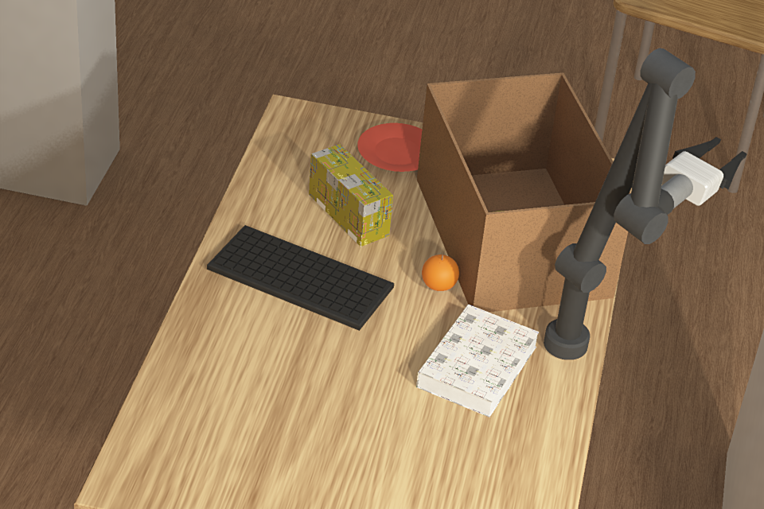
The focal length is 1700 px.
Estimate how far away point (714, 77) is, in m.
4.883
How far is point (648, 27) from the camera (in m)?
4.731
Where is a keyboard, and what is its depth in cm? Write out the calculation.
Position in the image: (301, 277)
Endpoints: (224, 246), (377, 307)
Apparent span = √((377 - 224)² + (307 - 246)²) = 165 px
Actual span ≈ 30.1 cm
Distance = focal length × actual span / apparent span = 1700 × 30.1 / 165 = 310.1 cm
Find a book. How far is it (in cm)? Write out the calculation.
Position in the image: (477, 360)
Endpoints: (444, 337), (512, 382)
Apparent span = √((512 - 444)² + (382 - 337)²) = 82 px
Actual span ≈ 13.9 cm
Distance = focal length × actual span / apparent span = 1700 × 13.9 / 82 = 288.2 cm
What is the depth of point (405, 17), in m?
5.012
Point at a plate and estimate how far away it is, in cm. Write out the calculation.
Position in the image: (391, 146)
Endpoints: (358, 143), (419, 149)
Apparent span = √((419 - 358)² + (149 - 143)²) = 61 px
Actual span ≈ 11.8 cm
Distance = focal length × actual span / apparent span = 1700 × 11.8 / 61 = 328.9 cm
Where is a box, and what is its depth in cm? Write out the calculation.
Position in the image: (350, 195)
Endpoints: (311, 156), (389, 233)
Apparent span = √((389 - 311)² + (233 - 156)²) = 110 px
Actual span ≈ 20.1 cm
Distance = focal length × actual span / apparent span = 1700 × 20.1 / 110 = 310.6 cm
